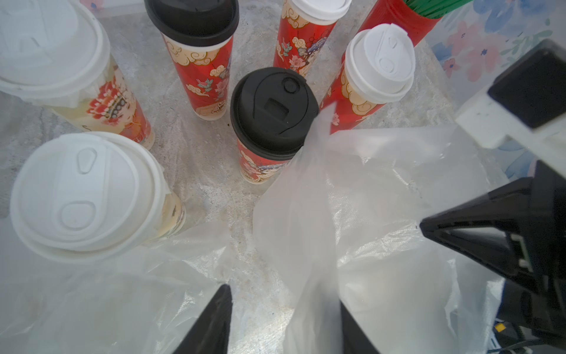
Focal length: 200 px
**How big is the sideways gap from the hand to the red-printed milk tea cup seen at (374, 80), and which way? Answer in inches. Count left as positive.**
-4.3

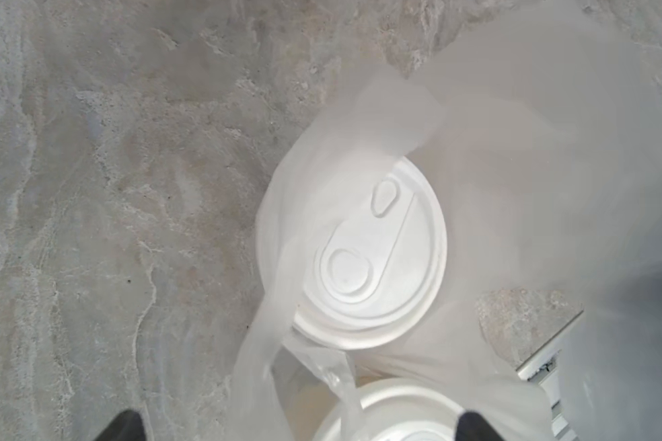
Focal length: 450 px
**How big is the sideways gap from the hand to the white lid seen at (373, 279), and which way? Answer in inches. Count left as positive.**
-1.1

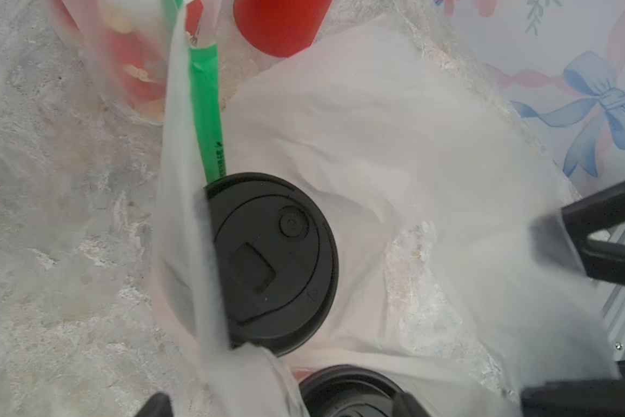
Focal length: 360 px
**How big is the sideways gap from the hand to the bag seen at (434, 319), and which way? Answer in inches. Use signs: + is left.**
-6.2

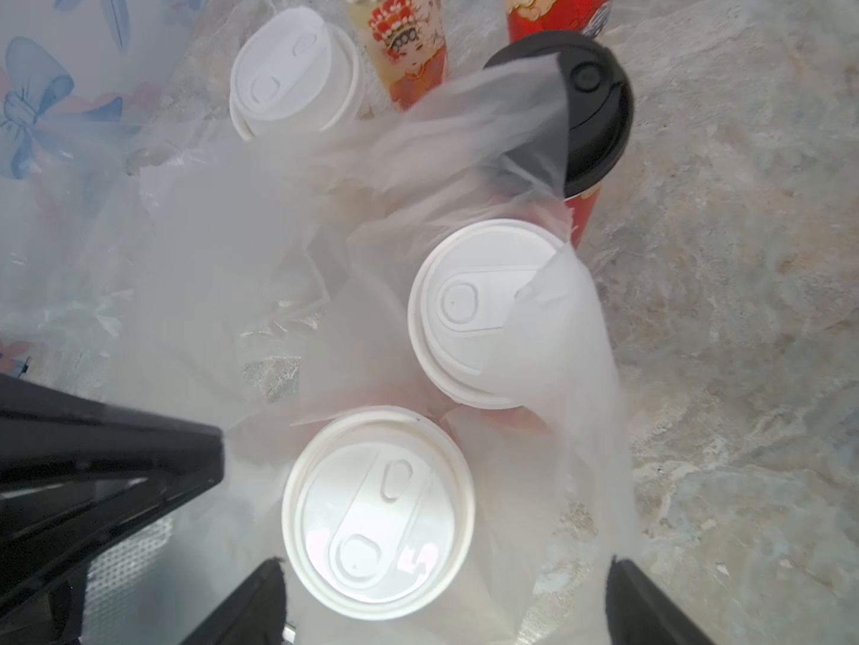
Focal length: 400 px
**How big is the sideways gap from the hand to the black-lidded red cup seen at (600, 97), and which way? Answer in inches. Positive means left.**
-2.9

